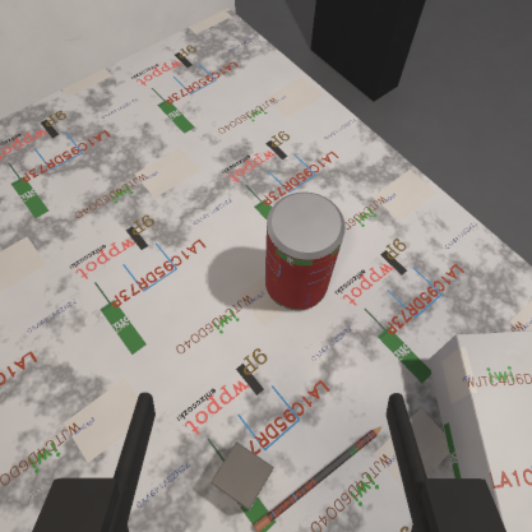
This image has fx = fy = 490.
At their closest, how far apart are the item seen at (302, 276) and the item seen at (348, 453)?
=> 128 mm.
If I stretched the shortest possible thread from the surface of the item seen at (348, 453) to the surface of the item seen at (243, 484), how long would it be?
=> 10 mm.
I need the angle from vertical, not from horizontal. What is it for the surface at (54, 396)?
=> 90 degrees.
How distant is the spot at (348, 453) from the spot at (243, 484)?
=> 100 mm.
